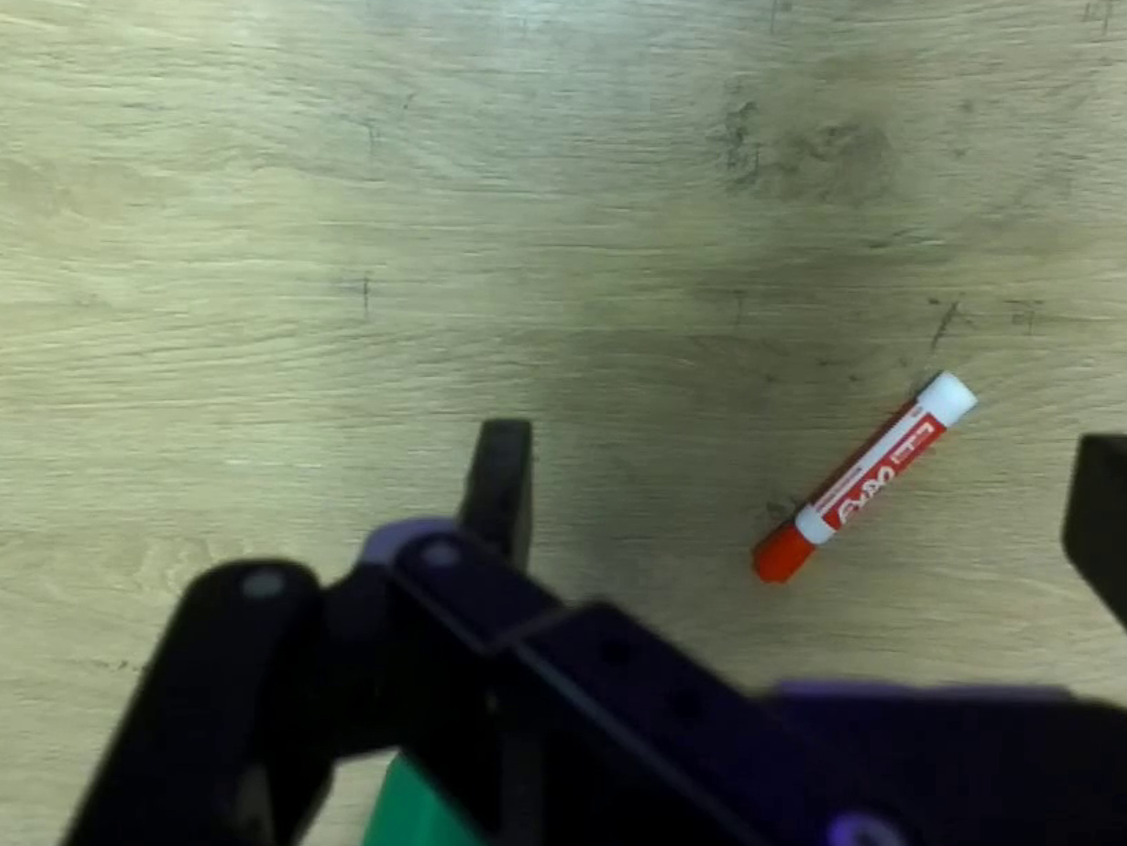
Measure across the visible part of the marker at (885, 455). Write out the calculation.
Physical span: about 12.1 cm
Endpoints: (759, 574), (963, 384)
Apparent span = sqrt((963 - 759)^2 + (574 - 384)^2) = 279 px
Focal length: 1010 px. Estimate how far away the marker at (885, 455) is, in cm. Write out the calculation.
Distance from the camera = focal length * physical span / apparent span = 1010 * 12.1 / 279 = 43.8 cm
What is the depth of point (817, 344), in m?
0.421
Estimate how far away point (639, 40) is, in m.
0.378
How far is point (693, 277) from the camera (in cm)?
41.0
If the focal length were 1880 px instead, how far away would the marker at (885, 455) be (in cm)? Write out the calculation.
Distance from the camera = focal length * physical span / apparent span = 1880 * 12.1 / 279 = 81.5 cm
